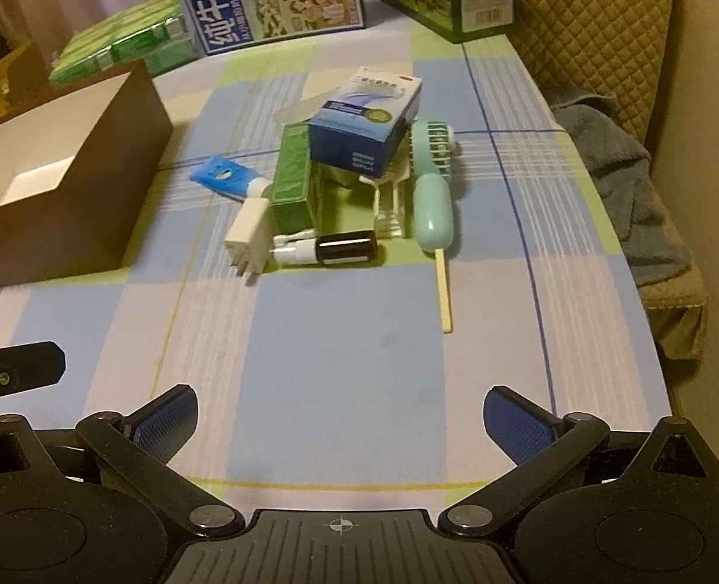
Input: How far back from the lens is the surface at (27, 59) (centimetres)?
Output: approx. 93.9 centimetres
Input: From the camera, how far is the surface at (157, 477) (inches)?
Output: approx. 2.6 inches
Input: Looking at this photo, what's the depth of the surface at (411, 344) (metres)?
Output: approx. 0.313 metres
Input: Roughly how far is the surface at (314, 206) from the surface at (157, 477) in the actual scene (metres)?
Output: approx. 0.312 metres
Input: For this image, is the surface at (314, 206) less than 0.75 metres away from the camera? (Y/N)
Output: Y
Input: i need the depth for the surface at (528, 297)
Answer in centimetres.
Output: approx. 32.0 centimetres
